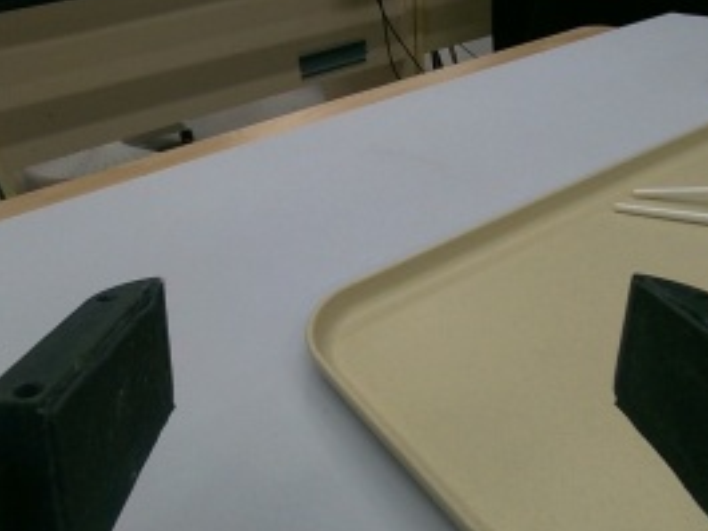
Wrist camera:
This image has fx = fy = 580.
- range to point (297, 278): 287 mm
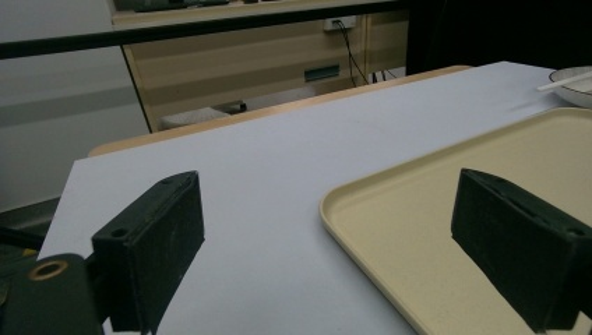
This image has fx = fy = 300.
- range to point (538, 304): 69 mm
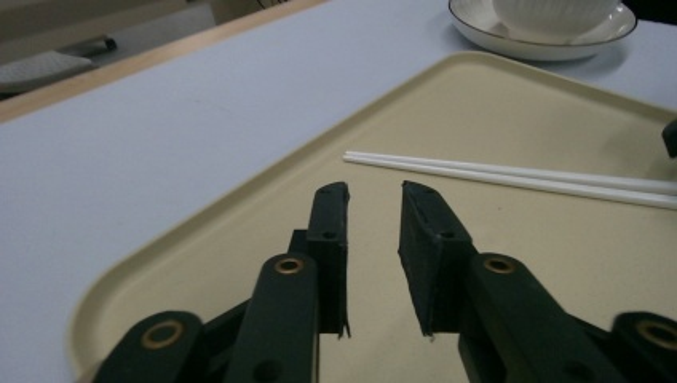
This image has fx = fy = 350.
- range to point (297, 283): 65 mm
